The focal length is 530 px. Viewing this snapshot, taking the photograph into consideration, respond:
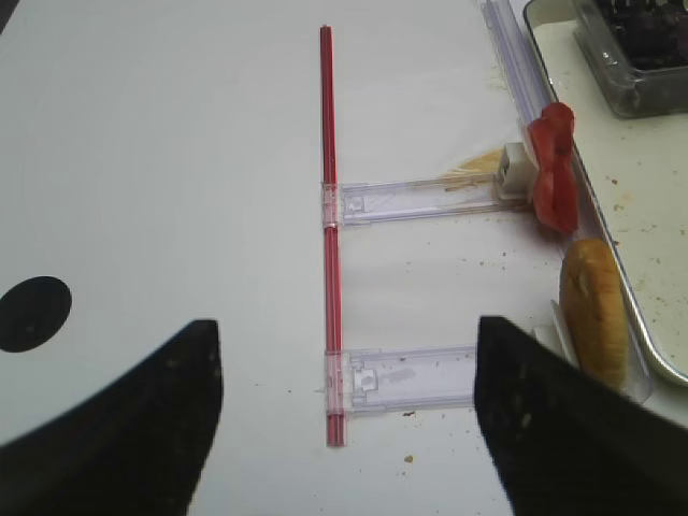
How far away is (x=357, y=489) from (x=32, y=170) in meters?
0.39

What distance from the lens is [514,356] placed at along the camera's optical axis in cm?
9.5

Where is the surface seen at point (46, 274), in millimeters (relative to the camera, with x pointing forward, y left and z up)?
(406, 228, -31)

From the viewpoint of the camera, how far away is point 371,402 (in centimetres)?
32.5

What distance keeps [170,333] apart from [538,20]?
16.71 inches

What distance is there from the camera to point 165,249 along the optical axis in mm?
407

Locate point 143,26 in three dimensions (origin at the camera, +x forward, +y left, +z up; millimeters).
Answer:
(577, 219, 225)

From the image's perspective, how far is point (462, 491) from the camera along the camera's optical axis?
0.965 ft

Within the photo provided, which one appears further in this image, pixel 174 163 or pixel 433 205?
pixel 174 163

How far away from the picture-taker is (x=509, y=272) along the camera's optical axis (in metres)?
0.36

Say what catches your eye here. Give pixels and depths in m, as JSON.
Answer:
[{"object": "tomato slices", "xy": [555, 173], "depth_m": 0.344}]

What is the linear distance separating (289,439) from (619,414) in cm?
27.2

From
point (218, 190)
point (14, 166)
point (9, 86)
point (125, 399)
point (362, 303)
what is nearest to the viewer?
point (125, 399)

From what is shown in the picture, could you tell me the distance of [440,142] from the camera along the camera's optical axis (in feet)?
1.43

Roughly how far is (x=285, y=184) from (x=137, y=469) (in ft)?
1.19

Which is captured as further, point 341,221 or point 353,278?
point 341,221

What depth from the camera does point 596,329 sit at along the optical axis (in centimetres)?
25.2

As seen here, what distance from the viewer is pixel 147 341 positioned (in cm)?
36.6
